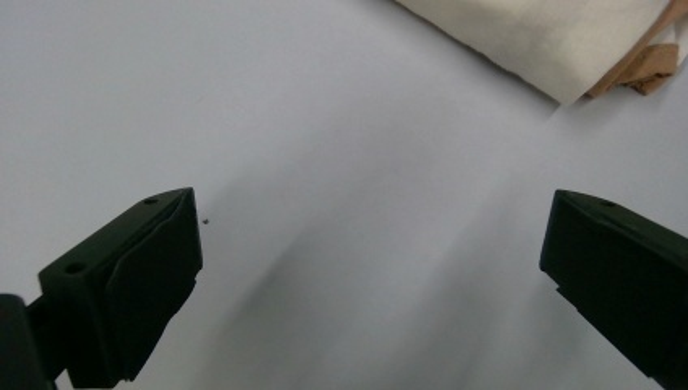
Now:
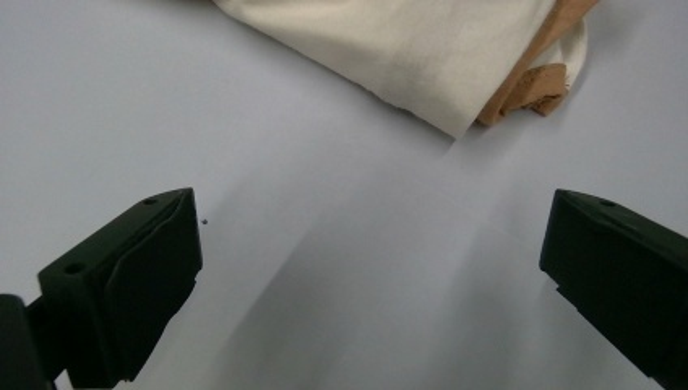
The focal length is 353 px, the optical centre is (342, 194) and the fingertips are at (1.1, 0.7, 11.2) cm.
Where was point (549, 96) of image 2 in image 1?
[658, 75]
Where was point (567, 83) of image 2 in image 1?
[677, 64]
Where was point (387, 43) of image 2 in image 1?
[516, 3]
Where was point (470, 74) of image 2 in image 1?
[596, 42]
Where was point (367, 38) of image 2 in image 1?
out of view
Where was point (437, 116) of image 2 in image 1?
[553, 80]
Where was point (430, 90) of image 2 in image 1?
[552, 53]
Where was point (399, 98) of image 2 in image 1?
[515, 60]
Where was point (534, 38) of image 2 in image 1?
[661, 14]
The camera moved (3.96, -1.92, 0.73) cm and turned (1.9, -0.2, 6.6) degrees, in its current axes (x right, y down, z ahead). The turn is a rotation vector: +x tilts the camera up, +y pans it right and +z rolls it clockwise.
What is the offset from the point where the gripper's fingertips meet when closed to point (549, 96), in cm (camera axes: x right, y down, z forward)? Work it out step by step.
Match in image 1: (658, 75)
Lens distortion: small
Corrected for the turn = (658, 75) rotated by (-1.9, 0.2, -6.6) degrees = (641, 52)
Shift in x = 641 − 549 = 92 px
Pixels from centre = 641 − 342 = 299 px
Depth = (focal length × move right − pixels from centre × move ahead) / shift = (353 × 3.96 − 299 × 0.73) / 92 = (1397.88 − 218.27) / 92 = 1179.61 / 92 = 12.8 cm
Right of the camera = (x − centre x) × depth / focal length = (549 − 342) × 12.8 / 353 = 7.5 cm
Down from the camera = (y − centre y) × depth / focal length = (96 − 194) × 12.8 / 353 = -3.6 cm
From the fingertips = (right, down, depth) − fingertips = (7.5, -3.6, 12.8) − (1.1, 0.7, 11.2) = (6.4, -4.3, 1.6) cm
Would closing now pinch that exact spot? no
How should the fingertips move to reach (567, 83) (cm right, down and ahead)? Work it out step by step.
Match in image 1: (677, 64)
Lens distortion: small
Corrected for the turn = (677, 64) rotated by (-1.9, 0.2, -6.6) degrees = (659, 40)
Shift in x = 659 − 567 = 92 px
Pixels from centre = 659 − 342 = 317 px
Depth = (focal length × move right − pixels from centre × move ahead) / shift = (353 × 3.96 − 317 × 0.73) / 92 = (1397.88 − 231.41) / 92 = 1166.47 / 92 = 12.7 cm
Right of the camera = (x − centre x) × depth / focal length = (567 − 342) × 12.7 / 353 = 8.1 cm
Down from the camera = (y − centre y) × depth / focal length = (83 − 194) × 12.7 / 353 = -4.0 cm
From the fingertips = (right, down, depth) − fingertips = (8.1, -4.0, 12.7) − (1.1, 0.7, 11.2) = (7.0, -4.7, 1.5) cm
Would closing now pinch that exact spot? no
